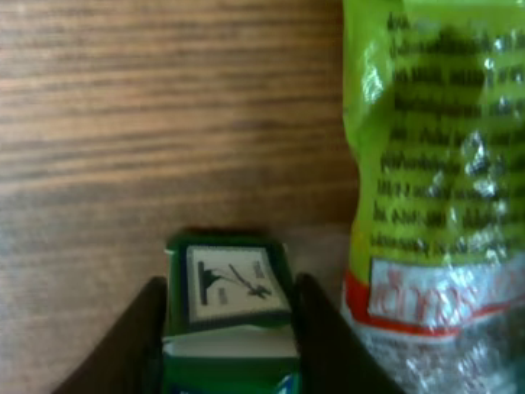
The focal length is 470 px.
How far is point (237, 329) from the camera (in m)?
0.076
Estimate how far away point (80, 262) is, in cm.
10.2
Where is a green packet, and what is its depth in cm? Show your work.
Location: (227, 342)
Edges: (168, 313), (291, 313)
Size in pixels = 291 - 168 = 123 px
Physical size ≈ 2.1 cm
Distance from the camera = focal length × physical size / size in pixels = 470 × 2.1 / 123 = 8.0 cm
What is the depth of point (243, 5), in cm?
9.0
